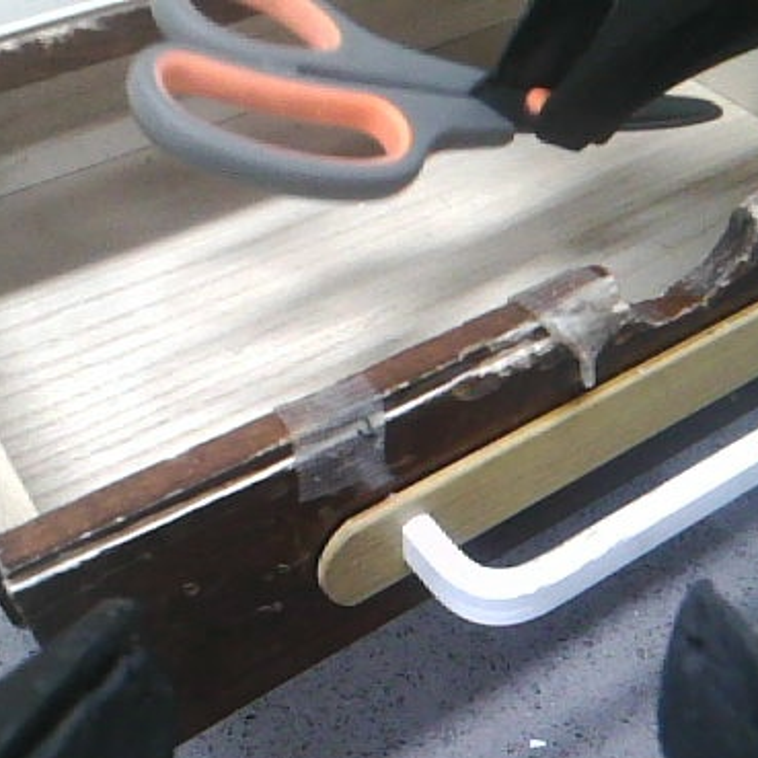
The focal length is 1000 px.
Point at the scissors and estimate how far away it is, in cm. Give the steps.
Location: (422, 103)
Edges: (148, 48), (465, 147)
Span in pixels = √((465 − 148)² + (147 − 48)²) = 332 px
Actual span ≈ 8.2 cm
Distance = focal length × actual span / span in pixels = 1000 × 8.2 / 332 = 24.7 cm
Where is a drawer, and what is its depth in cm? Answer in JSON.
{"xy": [153, 370], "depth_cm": 32.0}
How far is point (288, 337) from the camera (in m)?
0.328
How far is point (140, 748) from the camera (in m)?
0.103
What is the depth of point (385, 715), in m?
0.352
